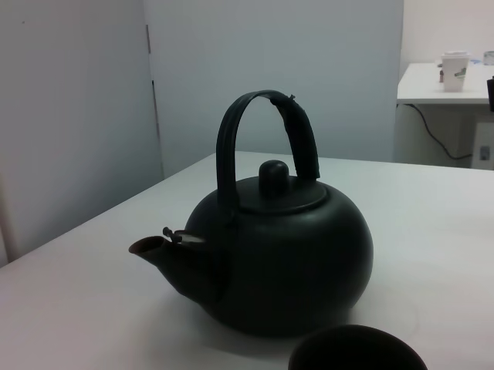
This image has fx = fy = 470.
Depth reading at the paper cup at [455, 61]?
roughly 60.2 inches
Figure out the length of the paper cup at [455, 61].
roughly 5.0 inches
